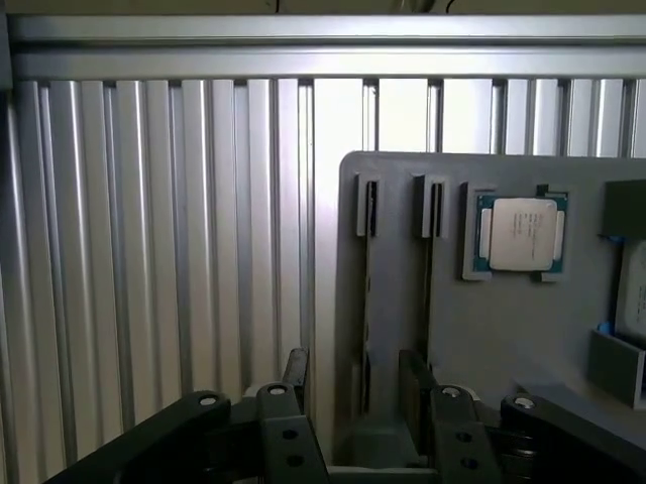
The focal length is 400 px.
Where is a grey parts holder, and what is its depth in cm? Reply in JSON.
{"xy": [510, 330], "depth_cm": 24.7}
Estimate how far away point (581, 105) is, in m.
0.24
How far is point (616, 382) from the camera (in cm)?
22.6
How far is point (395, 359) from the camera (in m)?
0.25
